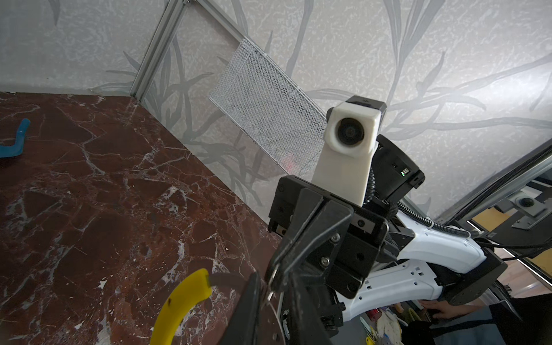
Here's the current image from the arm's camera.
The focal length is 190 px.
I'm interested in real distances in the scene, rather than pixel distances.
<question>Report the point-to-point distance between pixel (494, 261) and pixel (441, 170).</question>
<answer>33.8 cm</answer>
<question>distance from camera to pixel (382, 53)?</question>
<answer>53.1 cm</answer>
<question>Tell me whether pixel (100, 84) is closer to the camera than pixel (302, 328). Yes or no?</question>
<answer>no</answer>
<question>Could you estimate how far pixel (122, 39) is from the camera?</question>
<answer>53.8 cm</answer>
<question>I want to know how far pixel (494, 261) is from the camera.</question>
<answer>31.2 cm</answer>
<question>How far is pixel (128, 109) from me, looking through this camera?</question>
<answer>58.3 cm</answer>
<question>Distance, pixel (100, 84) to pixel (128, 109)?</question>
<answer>9.5 cm</answer>
